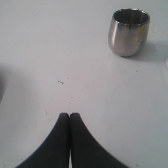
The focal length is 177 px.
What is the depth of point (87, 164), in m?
0.063
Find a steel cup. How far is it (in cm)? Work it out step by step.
Position in the image: (128, 32)
Edges: (123, 56), (132, 8)
Apparent span = sqrt((132 - 123)^2 + (56 - 8)^2) = 49 px
Actual span: about 9.4 cm
Depth = focal length * actual span / apparent span = 177 * 9.4 / 49 = 34.0 cm
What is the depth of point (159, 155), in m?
0.220
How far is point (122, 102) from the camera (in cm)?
28.3
